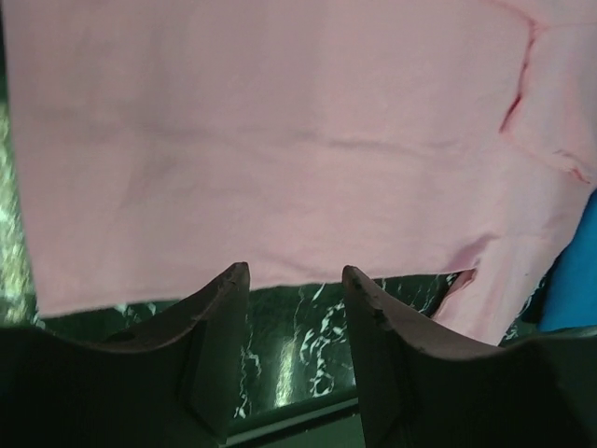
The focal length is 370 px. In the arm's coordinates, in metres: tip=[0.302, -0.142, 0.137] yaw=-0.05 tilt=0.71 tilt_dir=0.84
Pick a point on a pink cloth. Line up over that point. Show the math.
Pink cloth: at (301, 139)
Spot straight below the gripper: (210, 201)
Offset right in the picture: about 0.070 m
Offset up in the picture: about 0.040 m
Picture right, in the arm's axes = (cos(yaw), sin(yaw)) = (cos(-0.05), sin(-0.05)) = (0.999, -0.050)
Picture up, in the arm's axes = (-sin(yaw), cos(yaw)) = (0.050, 0.999)
Move = offset right * picture right + offset up * picture up = 0.070 * (0.999, -0.050) + 0.040 * (0.050, 0.999) = (0.072, 0.036) m
New position = tip + move = (0.302, -0.142) + (0.072, 0.036) = (0.374, -0.106) m
Length of the move = sqrt(0.072^2 + 0.036^2) = 0.080 m
Lined up before moving (within 0.02 m)? 0.080 >= 0.02, so no
